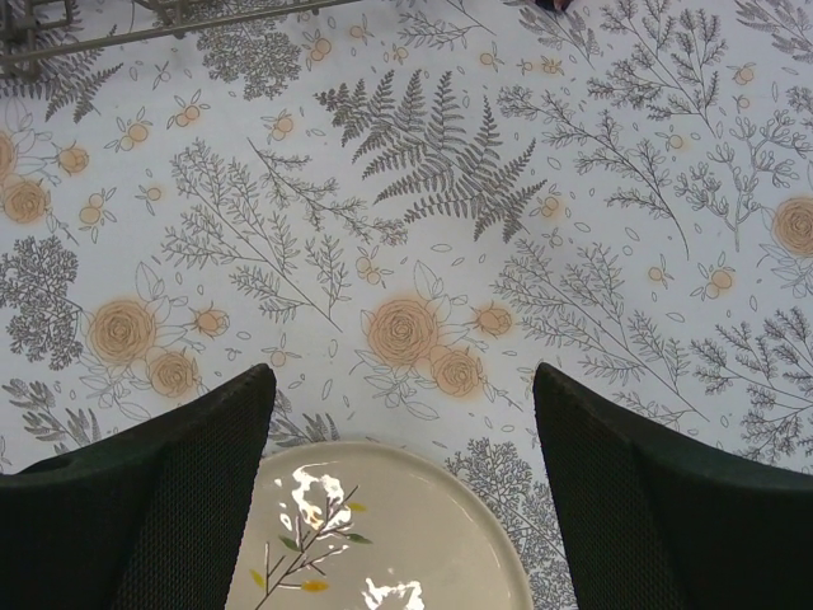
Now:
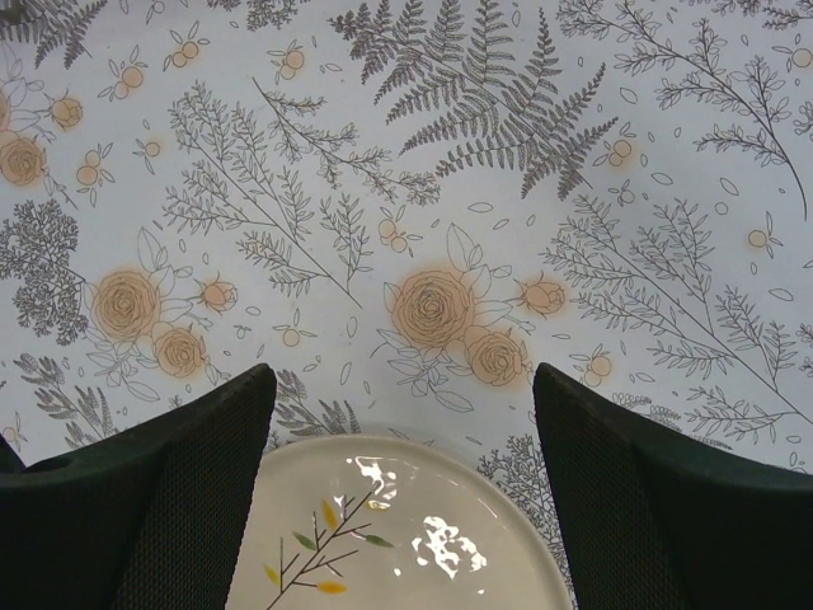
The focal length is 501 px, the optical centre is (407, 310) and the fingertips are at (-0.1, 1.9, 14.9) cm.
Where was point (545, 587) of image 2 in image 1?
[507, 575]
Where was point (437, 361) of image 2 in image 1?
[407, 376]
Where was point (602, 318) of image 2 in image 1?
[542, 337]
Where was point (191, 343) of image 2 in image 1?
[184, 365]
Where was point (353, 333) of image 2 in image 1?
[334, 354]
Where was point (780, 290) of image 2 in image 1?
[674, 313]
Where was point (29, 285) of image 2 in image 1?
[25, 314]
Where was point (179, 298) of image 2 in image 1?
[174, 324]
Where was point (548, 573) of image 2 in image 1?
[509, 560]
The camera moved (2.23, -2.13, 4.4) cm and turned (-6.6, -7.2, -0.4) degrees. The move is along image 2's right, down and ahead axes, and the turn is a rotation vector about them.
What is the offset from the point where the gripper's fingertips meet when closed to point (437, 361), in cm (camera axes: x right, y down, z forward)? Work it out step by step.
Match in image 1: (407, 376)
Lens distortion: small
With the camera's turn undone = (407, 376) rotated by (6.6, 7.2, 0.4) degrees = (470, 318)
Shift in y = 318 − 361 = -43 px
Pixels from centre = 318 − 310 = 8 px
Depth = (focal length × move down − pixels from centre × move ahead) ÷ shift = (501 × (-2.13) − 8 × 4.4) ÷ (-43) = (-1067.13 − 35.2) ÷ (-43) = -1102.33 ÷ (-43) = 25.6 cm
Right of the camera = (x − centre x) × depth ÷ focal length = (437 − 407) × 25.6 ÷ 501 = 1.5 cm
Down from the camera = (y − centre y) × depth ÷ focal length = (361 − 310) × 25.6 ÷ 501 = 2.6 cm
From the fingertips = (right, down, depth) − fingertips = (1.5, 2.6, 25.6) − (-0.1, 1.9, 14.9) = (1.6, 0.7, 10.7) cm
Between the fingers? no
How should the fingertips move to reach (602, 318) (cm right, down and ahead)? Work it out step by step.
Match in image 1: (542, 337)
Lens distortion: small
With the camera's turn undone = (542, 337) rotated by (6.6, 7.2, 0.4) degrees = (612, 280)
Shift in y = 280 − 318 = -38 px
Pixels from centre = 280 − 310 = -30 px
Depth = (focal length × move down − pixels from centre × move ahead) ÷ shift = (501 × (-2.13) − (-30) × 4.4) ÷ (-38) = (-1067.13 − (-132)) ÷ (-38) = -935.13 ÷ (-38) = 24.6 cm
Right of the camera = (x − centre x) × depth ÷ focal length = (602 − 407) × 24.6 ÷ 501 = 9.6 cm
Down from the camera = (y − centre y) × depth ÷ focal length = (318 − 310) × 24.6 ÷ 501 = 0.4 cm
From the fingertips = (right, down, depth) − fingertips = (9.6, 0.4, 24.6) − (-0.1, 1.9, 14.9) = (9.7, -1.5, 9.7) cm
Between the fingers? no
